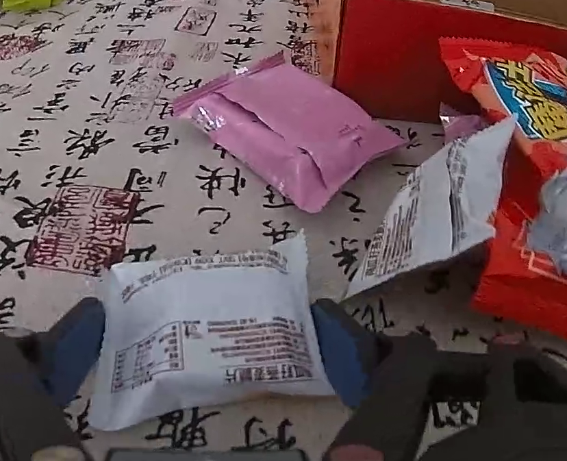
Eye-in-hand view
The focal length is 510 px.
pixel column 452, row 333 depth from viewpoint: 17 cm.
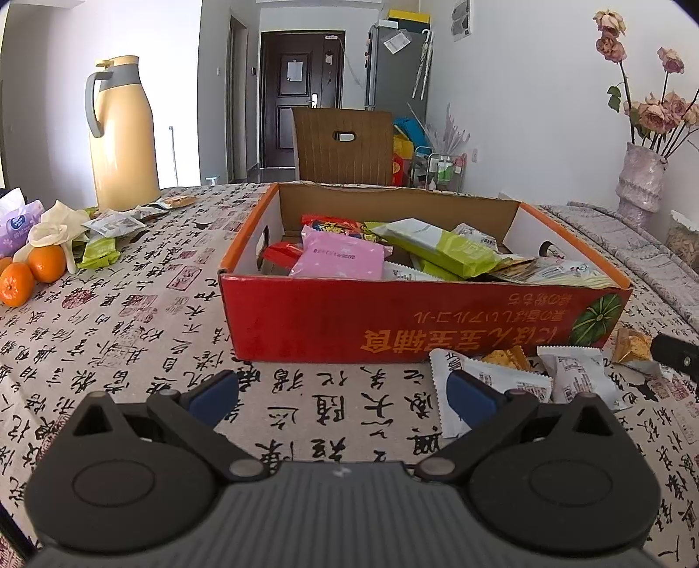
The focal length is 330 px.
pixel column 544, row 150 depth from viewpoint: 107 cm.
